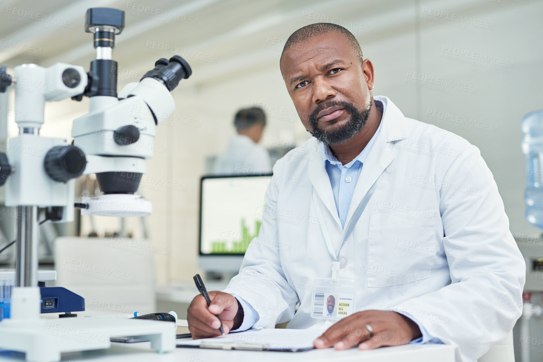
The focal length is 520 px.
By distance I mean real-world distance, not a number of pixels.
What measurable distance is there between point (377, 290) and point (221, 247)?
5.70 feet

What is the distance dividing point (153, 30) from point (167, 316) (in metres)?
3.79

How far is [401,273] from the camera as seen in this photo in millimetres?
1211

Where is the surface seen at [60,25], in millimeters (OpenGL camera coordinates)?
(-1804, 1326, -4418)

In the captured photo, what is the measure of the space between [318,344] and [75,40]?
467 cm

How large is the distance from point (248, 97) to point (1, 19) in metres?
2.24

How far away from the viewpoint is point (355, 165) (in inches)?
55.3

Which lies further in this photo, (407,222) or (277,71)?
(277,71)

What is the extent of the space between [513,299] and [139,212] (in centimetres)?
72

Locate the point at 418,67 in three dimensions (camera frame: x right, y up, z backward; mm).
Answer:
(906, 701, -3186)

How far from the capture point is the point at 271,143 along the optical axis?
4.56 meters

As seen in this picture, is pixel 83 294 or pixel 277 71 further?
pixel 277 71

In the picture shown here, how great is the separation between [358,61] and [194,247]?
3.90 metres

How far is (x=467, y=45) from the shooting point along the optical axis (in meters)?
2.97

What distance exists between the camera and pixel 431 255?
119 centimetres

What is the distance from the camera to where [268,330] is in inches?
43.3

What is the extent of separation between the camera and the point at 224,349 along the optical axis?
0.83 meters

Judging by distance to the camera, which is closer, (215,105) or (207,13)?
(207,13)

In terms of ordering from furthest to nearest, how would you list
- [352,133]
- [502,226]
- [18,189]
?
1. [352,133]
2. [502,226]
3. [18,189]

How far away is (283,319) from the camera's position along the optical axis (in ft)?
4.38

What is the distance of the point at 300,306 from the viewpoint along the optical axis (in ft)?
4.41

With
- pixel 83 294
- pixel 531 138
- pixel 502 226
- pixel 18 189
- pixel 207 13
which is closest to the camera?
pixel 18 189

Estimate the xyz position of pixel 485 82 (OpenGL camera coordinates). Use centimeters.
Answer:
(119, 55, -287)
